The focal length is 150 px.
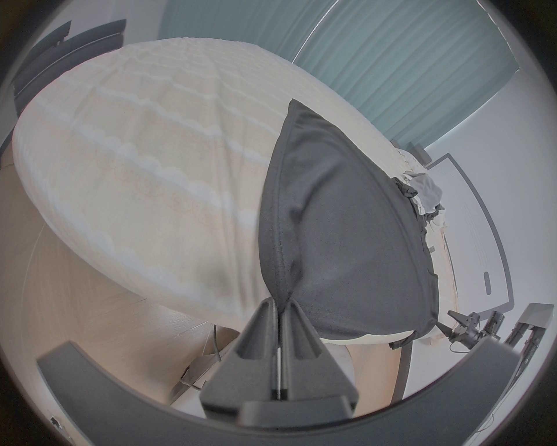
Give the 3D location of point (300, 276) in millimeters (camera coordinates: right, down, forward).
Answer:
(21, 50, 137)

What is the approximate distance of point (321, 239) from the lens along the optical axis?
0.168 meters

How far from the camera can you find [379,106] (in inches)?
43.73

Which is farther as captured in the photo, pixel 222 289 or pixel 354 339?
pixel 354 339

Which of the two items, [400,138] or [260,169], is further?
[400,138]

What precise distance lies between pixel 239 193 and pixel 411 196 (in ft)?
1.877

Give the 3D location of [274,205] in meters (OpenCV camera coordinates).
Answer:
(-0.003, -0.017, 0.145)

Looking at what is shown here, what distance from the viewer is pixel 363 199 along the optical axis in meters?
0.247

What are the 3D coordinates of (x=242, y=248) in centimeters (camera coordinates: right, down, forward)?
(-3.1, 2.1, 12.6)

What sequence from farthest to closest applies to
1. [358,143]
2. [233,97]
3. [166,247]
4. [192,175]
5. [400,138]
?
[400,138] → [358,143] → [233,97] → [192,175] → [166,247]

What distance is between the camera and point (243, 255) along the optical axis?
12.5cm

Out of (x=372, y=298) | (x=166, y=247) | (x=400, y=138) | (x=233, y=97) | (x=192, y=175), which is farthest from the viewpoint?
(x=400, y=138)

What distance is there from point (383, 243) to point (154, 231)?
12.17 inches

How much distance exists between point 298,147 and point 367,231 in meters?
0.170

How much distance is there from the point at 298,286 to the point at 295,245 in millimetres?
38

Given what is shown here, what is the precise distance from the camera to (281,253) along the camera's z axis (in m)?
0.128

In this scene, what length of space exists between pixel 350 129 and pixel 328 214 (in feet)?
1.533

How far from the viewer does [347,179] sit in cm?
24.6

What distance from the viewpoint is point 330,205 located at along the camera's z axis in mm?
197

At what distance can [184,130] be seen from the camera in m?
0.136

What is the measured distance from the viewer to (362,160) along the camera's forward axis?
1.018ft

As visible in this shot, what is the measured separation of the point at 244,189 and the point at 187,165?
2.35 inches

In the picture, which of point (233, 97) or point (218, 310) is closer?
point (218, 310)
